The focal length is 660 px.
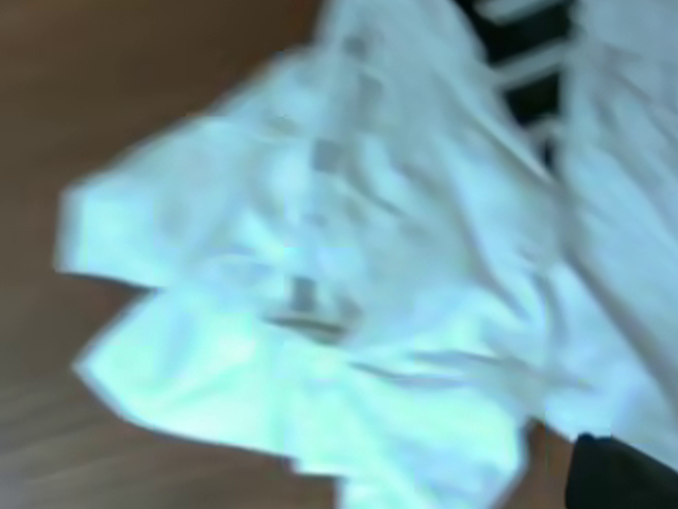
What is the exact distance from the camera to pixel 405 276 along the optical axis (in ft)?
0.851

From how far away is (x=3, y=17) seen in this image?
333 millimetres

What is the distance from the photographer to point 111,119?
309mm

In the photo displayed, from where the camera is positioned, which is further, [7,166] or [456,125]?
[7,166]

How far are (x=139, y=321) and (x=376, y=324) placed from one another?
98 millimetres

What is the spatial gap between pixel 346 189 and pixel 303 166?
2.0 centimetres

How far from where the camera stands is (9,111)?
1.031ft

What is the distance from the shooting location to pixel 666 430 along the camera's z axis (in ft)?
0.810

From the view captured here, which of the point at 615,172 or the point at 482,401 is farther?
the point at 615,172

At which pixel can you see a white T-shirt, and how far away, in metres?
[407,264], 0.260 metres

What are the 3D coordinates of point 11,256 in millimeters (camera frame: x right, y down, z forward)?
(-150, 1, 290)

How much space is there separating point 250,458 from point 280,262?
0.077 m

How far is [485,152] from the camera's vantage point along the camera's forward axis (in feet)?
0.891

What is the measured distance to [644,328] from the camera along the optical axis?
25.7cm

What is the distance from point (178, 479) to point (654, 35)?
26.6cm

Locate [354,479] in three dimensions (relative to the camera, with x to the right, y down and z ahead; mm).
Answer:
(5, 83, 251)

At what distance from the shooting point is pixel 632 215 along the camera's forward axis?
27.0cm

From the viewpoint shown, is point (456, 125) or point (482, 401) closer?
point (482, 401)
